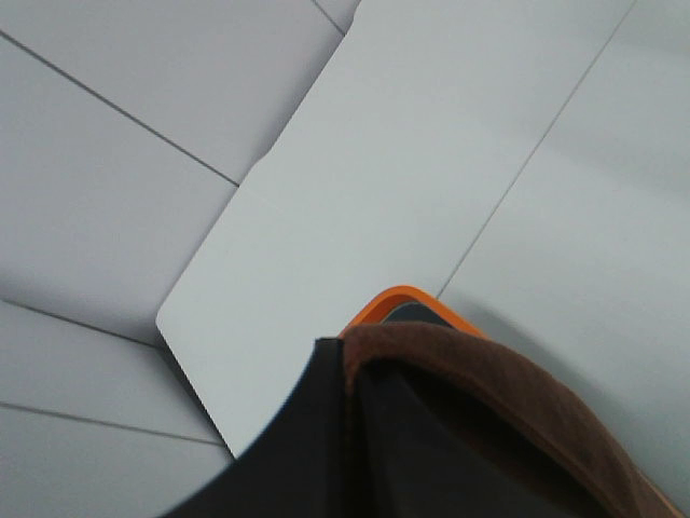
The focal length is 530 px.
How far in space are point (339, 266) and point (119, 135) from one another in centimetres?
49.1

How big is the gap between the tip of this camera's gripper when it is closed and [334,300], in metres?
0.726

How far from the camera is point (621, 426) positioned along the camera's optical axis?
52.6 cm

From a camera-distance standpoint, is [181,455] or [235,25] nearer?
[181,455]

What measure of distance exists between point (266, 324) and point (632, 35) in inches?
27.36

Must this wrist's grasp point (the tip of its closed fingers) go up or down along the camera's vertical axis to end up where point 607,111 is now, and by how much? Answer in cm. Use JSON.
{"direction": "up", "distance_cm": 18.8}

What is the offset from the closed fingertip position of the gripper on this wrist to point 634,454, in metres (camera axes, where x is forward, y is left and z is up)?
(0.390, -0.277, -0.176)

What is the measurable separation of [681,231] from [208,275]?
0.837 m

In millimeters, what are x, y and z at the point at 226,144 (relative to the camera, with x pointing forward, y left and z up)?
(1127, 246, 194)

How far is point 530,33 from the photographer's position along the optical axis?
81.1 centimetres

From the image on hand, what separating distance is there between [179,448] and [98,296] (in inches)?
16.65

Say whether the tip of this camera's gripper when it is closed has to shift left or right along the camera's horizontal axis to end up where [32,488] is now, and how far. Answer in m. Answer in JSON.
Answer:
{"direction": "left", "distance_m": 0.336}

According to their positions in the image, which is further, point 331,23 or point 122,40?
point 331,23

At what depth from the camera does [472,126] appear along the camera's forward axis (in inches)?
31.83

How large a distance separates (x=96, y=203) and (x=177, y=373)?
1.251ft

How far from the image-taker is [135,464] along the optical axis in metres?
0.727

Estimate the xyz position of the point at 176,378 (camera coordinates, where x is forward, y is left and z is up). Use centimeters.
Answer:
(108.7, 33.9, -29.0)

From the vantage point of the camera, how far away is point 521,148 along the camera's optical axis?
73.7 cm

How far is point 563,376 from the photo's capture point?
580 millimetres

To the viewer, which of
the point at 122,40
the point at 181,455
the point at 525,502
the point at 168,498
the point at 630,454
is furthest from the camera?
the point at 122,40

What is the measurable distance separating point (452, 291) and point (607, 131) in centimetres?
27.8

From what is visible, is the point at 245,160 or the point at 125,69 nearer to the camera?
the point at 125,69

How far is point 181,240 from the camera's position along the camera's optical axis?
115.4 centimetres

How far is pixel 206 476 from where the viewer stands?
0.793 m

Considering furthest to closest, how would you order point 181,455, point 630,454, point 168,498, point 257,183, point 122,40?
1. point 257,183
2. point 122,40
3. point 181,455
4. point 168,498
5. point 630,454

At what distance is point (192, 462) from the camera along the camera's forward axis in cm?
80.8

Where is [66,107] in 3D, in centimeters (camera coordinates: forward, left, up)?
(93.3, 48.0, 22.3)
